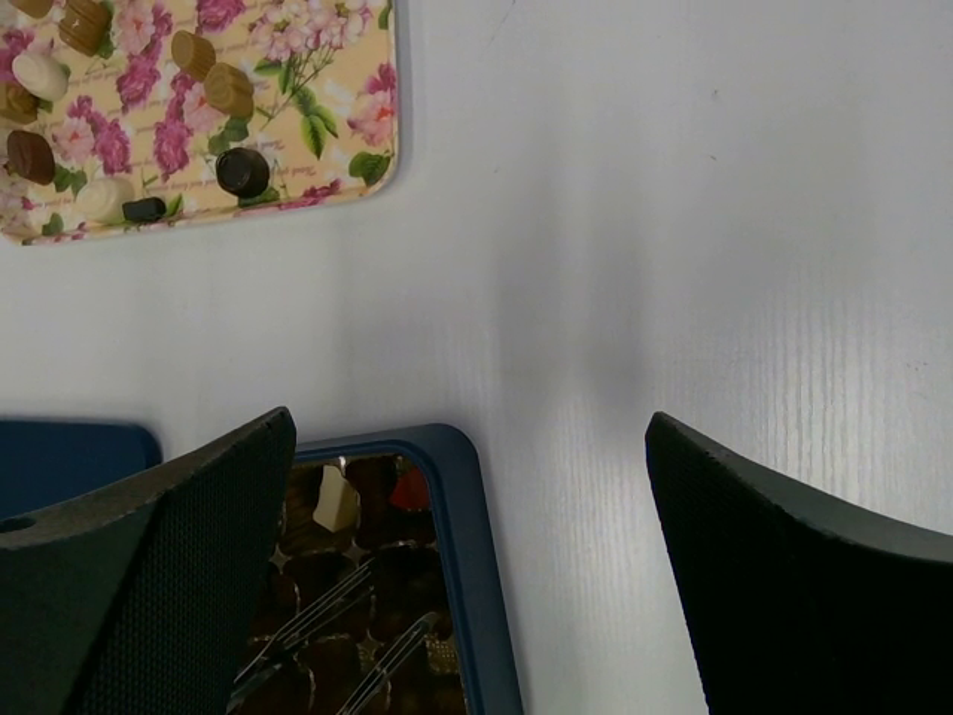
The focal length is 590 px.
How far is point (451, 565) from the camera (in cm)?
24.9
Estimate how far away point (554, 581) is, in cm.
29.2
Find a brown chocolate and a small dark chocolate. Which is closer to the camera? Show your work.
Brown chocolate: at (27, 149), depth ≈ 37.2 cm
Small dark chocolate: at (243, 172), depth ≈ 32.0 cm
Depths: 32.0 < 37.2
Answer: small dark chocolate
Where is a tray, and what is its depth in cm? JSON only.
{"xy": [134, 118], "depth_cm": 35.9}
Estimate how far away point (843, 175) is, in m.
0.248
